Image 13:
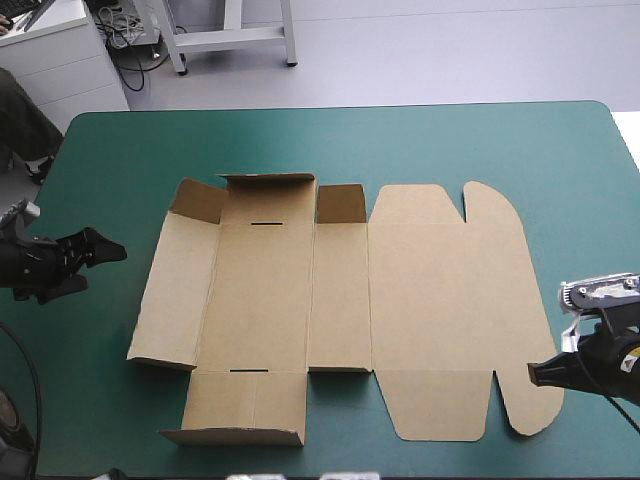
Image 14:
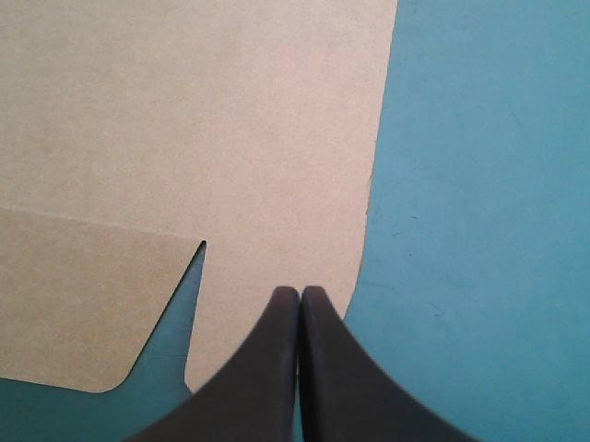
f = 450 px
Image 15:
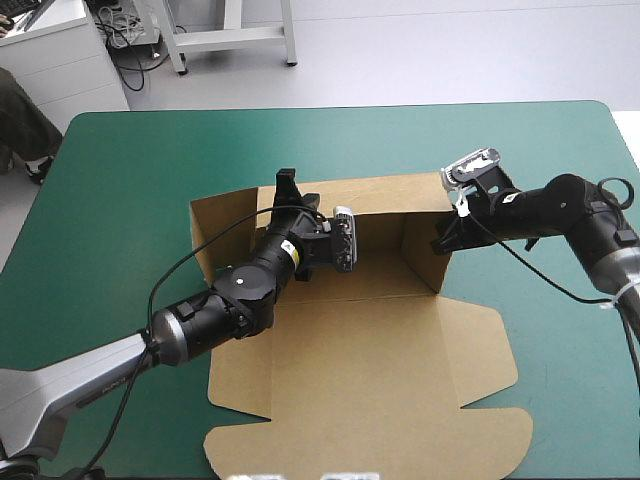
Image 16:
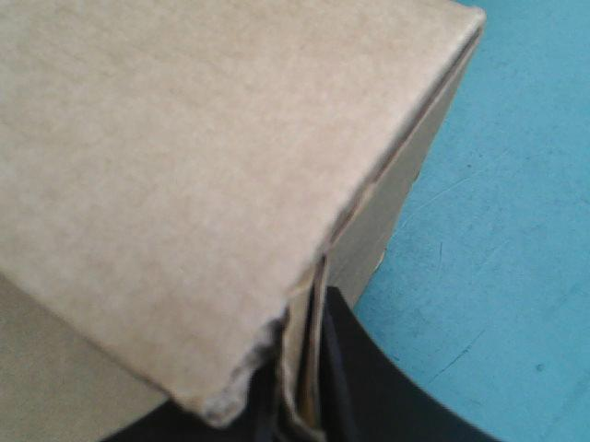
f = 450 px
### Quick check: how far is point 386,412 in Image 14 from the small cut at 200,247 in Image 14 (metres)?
0.229 metres

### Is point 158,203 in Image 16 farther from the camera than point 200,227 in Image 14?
No

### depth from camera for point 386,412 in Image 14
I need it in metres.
0.067 metres

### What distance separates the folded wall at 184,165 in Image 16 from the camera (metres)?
0.087 metres

